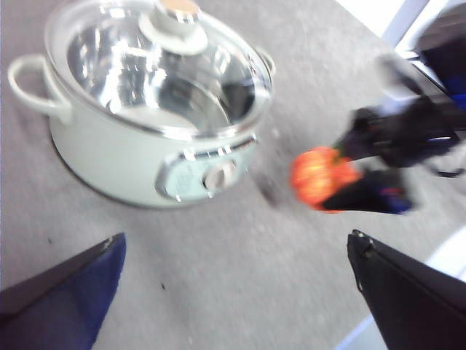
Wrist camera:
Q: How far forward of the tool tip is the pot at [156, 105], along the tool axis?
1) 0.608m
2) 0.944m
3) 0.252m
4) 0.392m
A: 4) 0.392m
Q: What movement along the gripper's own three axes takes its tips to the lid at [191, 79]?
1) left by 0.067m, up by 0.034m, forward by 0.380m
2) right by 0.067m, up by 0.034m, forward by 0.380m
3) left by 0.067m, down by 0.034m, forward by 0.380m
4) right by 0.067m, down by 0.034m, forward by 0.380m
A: 1) left by 0.067m, up by 0.034m, forward by 0.380m
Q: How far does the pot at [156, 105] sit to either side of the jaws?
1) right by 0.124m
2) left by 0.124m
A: 2) left by 0.124m
